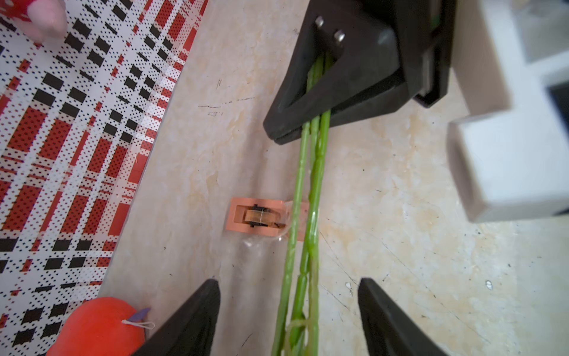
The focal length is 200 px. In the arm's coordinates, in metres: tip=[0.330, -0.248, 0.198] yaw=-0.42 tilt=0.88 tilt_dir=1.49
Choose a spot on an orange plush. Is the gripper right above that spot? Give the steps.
Orange plush: at (95, 333)
Spot straight below the gripper: (341, 267)
Gap right in the picture ≈ -0.318 m
Gap up in the picture ≈ -0.078 m
Picture right, in the arm's axes = (cos(yaw), sin(yaw)) = (cos(-0.42), sin(-0.42)) = (0.913, -0.408)
Picture up, in the arm's axes = (-sin(yaw), cos(yaw)) = (0.408, 0.913)
Move = gap right × picture right + gap up × picture up = -0.318 × (0.913, -0.408) + (-0.078) × (0.408, 0.913) = (-0.322, 0.059) m
Goal = tip + move = (0.330, -0.248) + (-0.322, 0.059) = (0.008, -0.189) m
Distance to move = √((-0.322)² + 0.059²) = 0.327 m
Lined up (within 0.02 m)? 0.327 ≥ 0.02, so no
